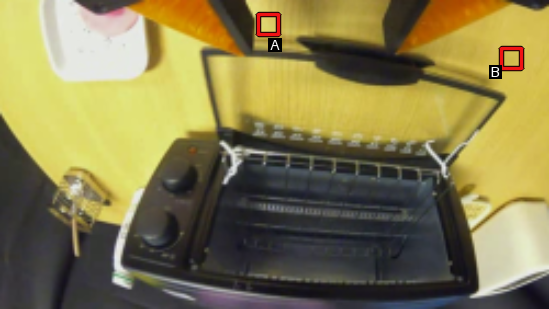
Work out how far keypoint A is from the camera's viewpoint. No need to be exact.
22 cm from the camera.
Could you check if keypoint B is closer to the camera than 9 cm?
No
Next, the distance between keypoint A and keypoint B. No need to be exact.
Roughly 25 cm in a straight line.
